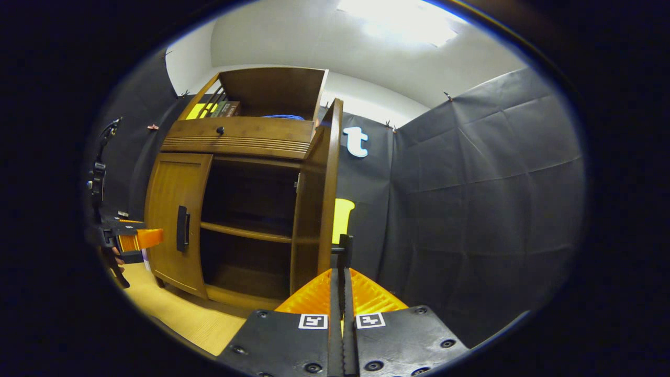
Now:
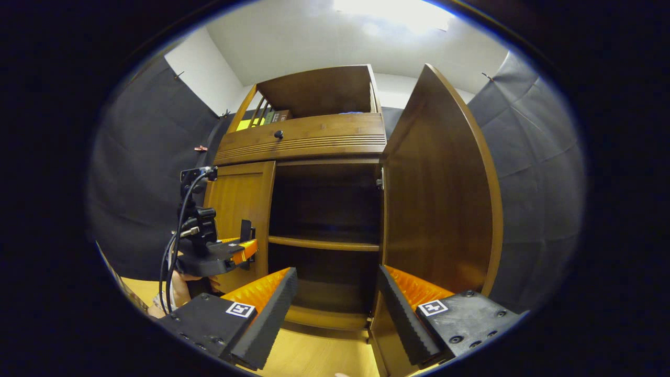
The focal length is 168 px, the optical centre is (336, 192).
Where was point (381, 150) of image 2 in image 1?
[302, 157]
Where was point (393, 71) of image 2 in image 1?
[358, 75]
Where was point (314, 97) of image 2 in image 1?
[266, 92]
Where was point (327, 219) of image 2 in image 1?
[254, 211]
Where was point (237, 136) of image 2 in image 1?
[185, 125]
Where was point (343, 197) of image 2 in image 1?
[271, 192]
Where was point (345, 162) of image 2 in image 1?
[271, 163]
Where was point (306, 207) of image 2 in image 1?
[237, 198]
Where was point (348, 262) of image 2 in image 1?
[271, 253]
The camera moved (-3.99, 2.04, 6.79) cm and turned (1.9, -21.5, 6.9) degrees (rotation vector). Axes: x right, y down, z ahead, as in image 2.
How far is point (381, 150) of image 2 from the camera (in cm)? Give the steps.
In image 1: (302, 157)
Lens distortion: too large to triangulate
Depth: about 37.2 cm
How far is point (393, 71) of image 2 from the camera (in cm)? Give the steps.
In image 1: (358, 75)
Lens distortion: too large to triangulate
Depth: about 163.8 cm
